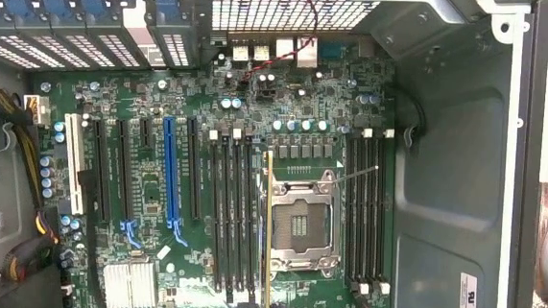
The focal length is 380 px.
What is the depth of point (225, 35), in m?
0.304
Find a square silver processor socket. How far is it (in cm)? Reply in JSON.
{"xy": [300, 227], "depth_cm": 35.8}
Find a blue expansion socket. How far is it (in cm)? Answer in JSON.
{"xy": [169, 173], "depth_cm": 33.7}
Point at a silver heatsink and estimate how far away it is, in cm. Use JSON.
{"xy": [131, 287], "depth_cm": 34.8}
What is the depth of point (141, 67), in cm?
33.0
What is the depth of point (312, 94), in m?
0.347
